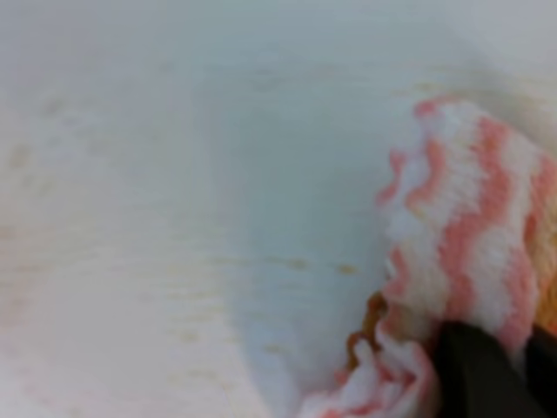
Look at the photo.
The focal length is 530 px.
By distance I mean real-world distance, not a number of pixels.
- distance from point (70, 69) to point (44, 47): 0.9 cm
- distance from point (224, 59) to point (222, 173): 2.8 cm
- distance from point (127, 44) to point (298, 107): 4.6 cm
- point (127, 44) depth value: 13.3 cm
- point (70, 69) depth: 13.4 cm
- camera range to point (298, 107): 13.1 cm
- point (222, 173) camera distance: 13.2 cm
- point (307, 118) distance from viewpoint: 13.0 cm
